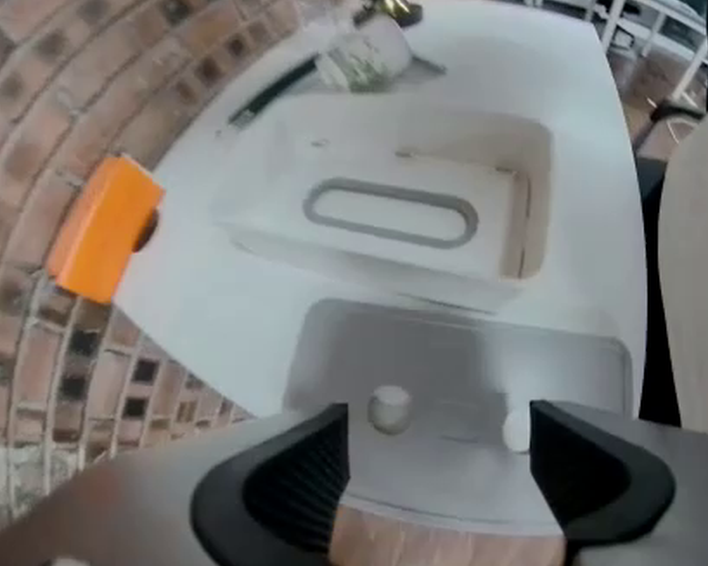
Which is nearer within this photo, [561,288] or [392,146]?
[561,288]

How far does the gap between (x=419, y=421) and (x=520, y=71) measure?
38.6cm

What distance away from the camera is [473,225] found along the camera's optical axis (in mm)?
171

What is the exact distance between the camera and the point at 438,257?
0.17 m

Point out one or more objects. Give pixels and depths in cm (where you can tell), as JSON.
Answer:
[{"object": "grey plate", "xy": [464, 369], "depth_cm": 14.1}, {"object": "orange carton", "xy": [106, 229]}, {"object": "oval handle", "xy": [390, 210], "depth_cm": 19.8}]

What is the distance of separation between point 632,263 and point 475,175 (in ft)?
0.47

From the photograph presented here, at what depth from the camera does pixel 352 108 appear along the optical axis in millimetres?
193

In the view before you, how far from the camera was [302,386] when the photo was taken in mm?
174

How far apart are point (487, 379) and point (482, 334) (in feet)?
0.09

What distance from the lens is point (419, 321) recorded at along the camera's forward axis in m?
0.16

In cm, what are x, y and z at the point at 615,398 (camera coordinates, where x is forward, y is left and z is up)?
(10.1, -15.6, -7.7)

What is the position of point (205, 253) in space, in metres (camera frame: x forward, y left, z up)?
(0.252, 0.146, 0.027)

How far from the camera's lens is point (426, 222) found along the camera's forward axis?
184mm

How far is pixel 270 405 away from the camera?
0.585ft

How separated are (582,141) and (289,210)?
0.28 meters

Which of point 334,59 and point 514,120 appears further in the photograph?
point 334,59

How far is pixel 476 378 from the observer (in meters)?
0.14

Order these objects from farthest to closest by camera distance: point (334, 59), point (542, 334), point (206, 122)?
point (206, 122) → point (334, 59) → point (542, 334)
